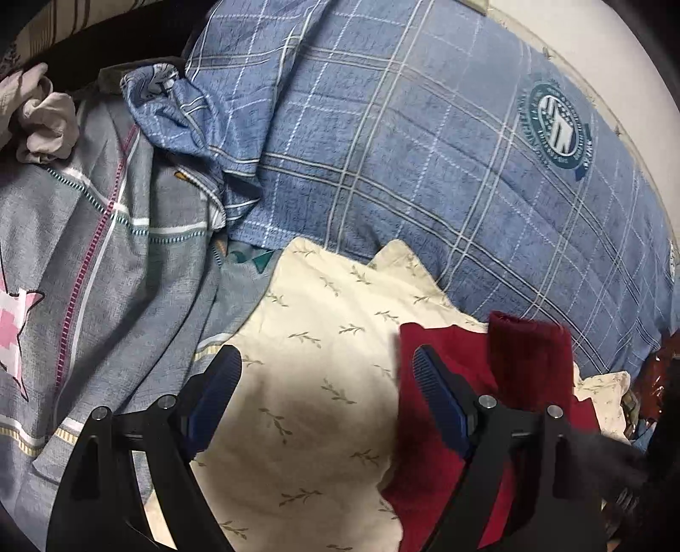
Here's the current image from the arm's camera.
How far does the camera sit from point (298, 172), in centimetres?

Close to 27.0 centimetres.

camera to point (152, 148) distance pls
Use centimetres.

Approximately 19.1 centimetres.

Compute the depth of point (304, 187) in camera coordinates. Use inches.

About 10.7 inches from the camera.

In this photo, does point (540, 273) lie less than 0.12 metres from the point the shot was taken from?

No

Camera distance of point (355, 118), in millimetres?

Somewhere near 245 millimetres.

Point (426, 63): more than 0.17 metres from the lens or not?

Yes

